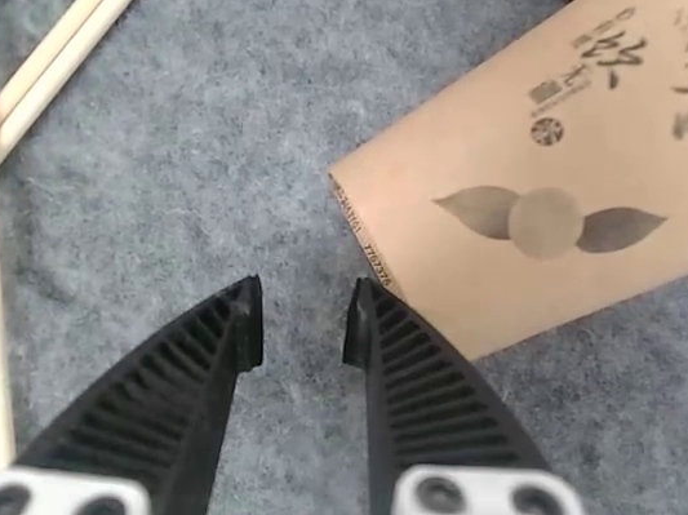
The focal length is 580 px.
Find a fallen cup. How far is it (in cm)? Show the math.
Pixel: (527, 231)
Endpoints: (499, 54), (657, 284)
Apparent span = √((657 − 499)² + (284 − 54)²) = 279 px
Physical span ≈ 5.6 cm
Depth = focal length × physical span / apparent span = 580 × 5.6 / 279 = 11.6 cm
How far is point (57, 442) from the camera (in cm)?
8.2
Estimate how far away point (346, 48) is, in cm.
17.2
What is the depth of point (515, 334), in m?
0.120
